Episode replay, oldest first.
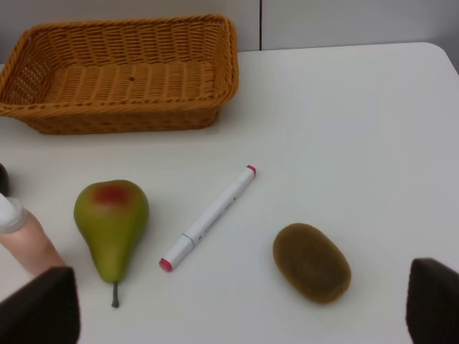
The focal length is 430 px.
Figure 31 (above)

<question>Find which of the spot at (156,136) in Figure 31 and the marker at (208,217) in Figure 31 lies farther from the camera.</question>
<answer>The spot at (156,136) in Figure 31</answer>
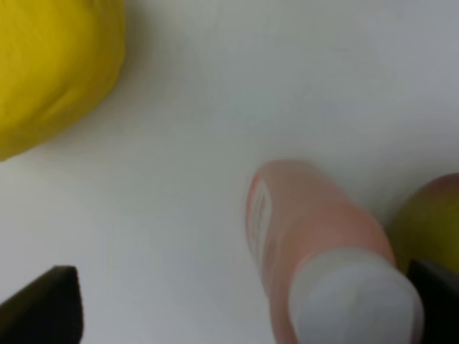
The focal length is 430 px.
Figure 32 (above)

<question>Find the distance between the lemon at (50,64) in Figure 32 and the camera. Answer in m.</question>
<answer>0.130 metres</answer>
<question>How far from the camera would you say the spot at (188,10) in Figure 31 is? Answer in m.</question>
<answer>0.626 metres</answer>
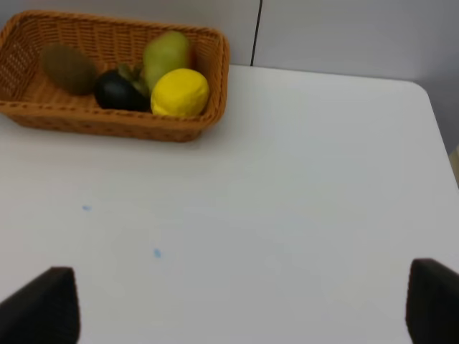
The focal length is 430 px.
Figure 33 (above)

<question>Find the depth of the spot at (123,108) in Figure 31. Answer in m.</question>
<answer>0.492 metres</answer>
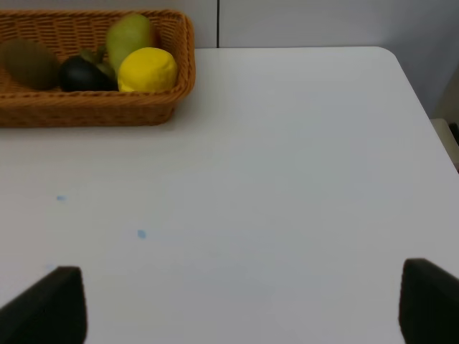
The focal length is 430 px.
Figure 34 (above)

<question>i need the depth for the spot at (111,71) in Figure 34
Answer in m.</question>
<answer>0.536 metres</answer>
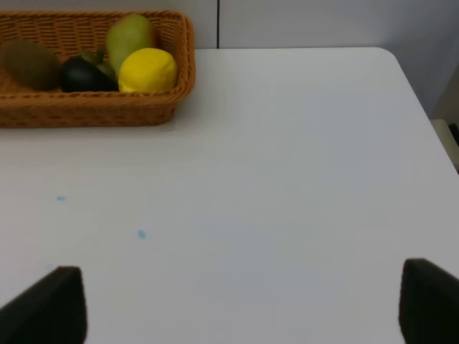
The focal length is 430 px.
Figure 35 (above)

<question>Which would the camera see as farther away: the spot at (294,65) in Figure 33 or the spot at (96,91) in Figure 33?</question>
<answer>The spot at (294,65) in Figure 33</answer>
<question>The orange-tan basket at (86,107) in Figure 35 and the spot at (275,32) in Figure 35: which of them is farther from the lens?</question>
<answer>The spot at (275,32) in Figure 35</answer>
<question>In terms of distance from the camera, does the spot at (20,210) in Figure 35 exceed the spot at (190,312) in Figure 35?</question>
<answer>Yes</answer>
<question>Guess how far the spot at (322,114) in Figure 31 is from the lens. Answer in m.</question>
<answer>0.560 metres</answer>
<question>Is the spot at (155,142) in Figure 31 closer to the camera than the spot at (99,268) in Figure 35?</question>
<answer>No</answer>
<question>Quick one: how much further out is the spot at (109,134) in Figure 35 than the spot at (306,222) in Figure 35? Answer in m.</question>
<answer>0.084 metres</answer>
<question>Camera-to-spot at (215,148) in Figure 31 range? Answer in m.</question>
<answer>0.530 metres</answer>
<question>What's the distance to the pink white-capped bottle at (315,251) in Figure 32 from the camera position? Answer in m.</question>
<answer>0.112 metres</answer>
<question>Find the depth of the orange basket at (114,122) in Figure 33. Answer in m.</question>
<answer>0.493 metres</answer>
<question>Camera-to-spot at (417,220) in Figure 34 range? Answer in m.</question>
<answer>0.456 metres</answer>
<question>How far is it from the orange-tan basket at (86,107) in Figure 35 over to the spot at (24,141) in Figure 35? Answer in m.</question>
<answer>0.101 metres</answer>
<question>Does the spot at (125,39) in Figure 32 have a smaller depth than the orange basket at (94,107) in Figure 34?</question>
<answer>Yes</answer>
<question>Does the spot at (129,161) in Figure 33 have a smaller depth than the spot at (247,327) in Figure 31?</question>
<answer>No</answer>
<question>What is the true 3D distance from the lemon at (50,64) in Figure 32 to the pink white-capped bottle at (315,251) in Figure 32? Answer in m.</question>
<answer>0.094 metres</answer>
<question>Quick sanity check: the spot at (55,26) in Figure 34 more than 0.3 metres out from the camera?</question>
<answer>Yes</answer>
